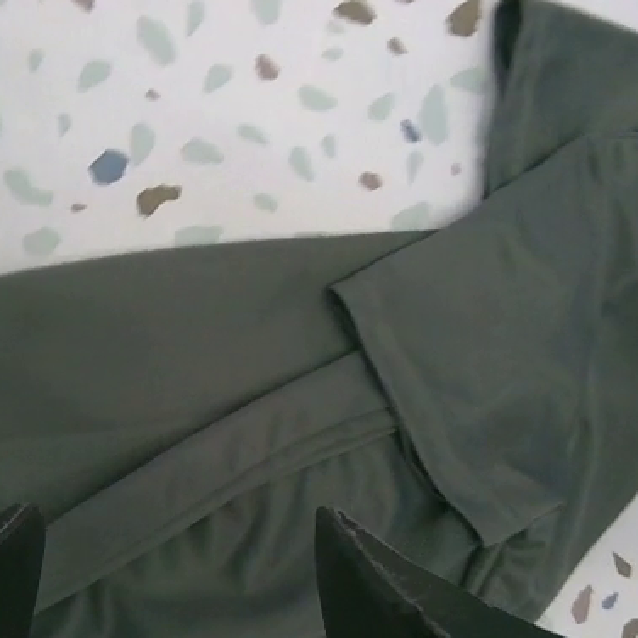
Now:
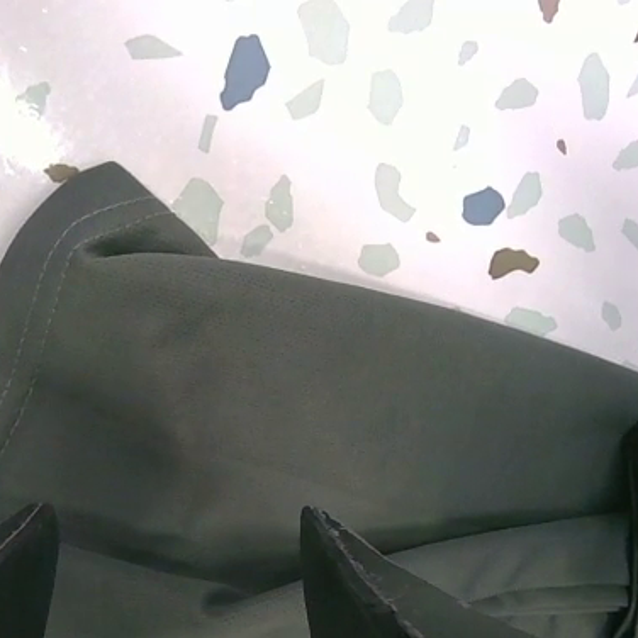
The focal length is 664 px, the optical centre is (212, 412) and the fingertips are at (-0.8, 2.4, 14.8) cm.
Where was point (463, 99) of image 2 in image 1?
[50, 95]
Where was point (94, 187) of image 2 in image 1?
out of view
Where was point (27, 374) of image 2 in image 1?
out of view
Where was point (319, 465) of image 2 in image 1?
[63, 418]
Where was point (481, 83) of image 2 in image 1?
[59, 78]
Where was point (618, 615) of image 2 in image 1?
[397, 434]
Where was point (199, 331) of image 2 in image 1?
out of view
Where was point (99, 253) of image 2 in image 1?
out of view
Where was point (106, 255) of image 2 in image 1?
out of view
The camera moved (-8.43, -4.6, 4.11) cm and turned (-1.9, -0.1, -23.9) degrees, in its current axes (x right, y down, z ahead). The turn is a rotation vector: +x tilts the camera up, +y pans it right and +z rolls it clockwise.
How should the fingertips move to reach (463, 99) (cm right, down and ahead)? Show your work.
Same point in image 1: (50, 95)
Lens distortion: small
With the camera's turn undone = (50, 95) rotated by (1.9, 0.1, 23.9) degrees = (198, 29)
Shift in x = 198 - 463 = -265 px
Pixels from centre = 198 - 212 = -14 px
Depth = (focal length * move right - pixels from centre * move ahead) / shift = (664 * (-8.43) - (-14) * 4.11) / (-265) = (-5597.52 - (-57.54)) / (-265) = -5539.98 / (-265) = 20.9 cm
Right of the camera: about 8.0 cm
Down from the camera: about -10.0 cm
Offset = (right, down, depth) - fingertips = (8.0, -10.0, 20.9) - (-0.8, 2.4, 14.8) = (8.8, -12.4, 6.1) cm
Would closing now pinch that exact spot? no
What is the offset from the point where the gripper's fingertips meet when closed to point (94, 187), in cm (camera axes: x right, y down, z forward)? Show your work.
Same point in image 1: out of view, so can't triangulate
Estimated depth: about 17.4 cm
Right of the camera = (x - centre x) * depth / focal length = (94 - 212) * 17.4 / 664 = -3.1 cm
Down from the camera = (y - centre y) * depth / focal length = (187 - 412) * 17.4 / 664 = -5.9 cm
Offset = (right, down, depth) - fingertips = (-3.1, -5.9, 17.4) - (-0.8, 2.4, 14.8) = (-2.3, -8.3, 2.6) cm
Would closing now pinch that exact spot? no
